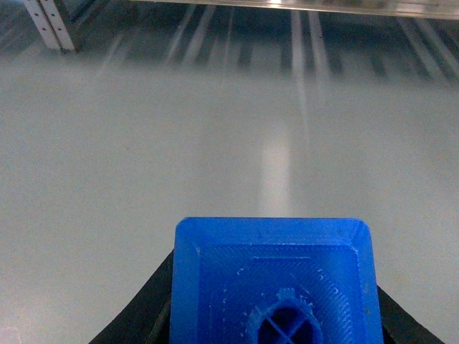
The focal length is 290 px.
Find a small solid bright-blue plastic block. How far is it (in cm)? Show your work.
Location: (263, 281)
Edge pixels: (173, 280), (375, 280)
Span in the image = 375 − 173 = 202 px
True span ≈ 4.4 cm
Distance = focal length × true span / span in the image = 290 × 4.4 / 202 = 6.3 cm
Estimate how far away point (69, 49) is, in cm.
117.2
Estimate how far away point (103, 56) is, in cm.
118.2
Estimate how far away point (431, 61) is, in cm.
119.1
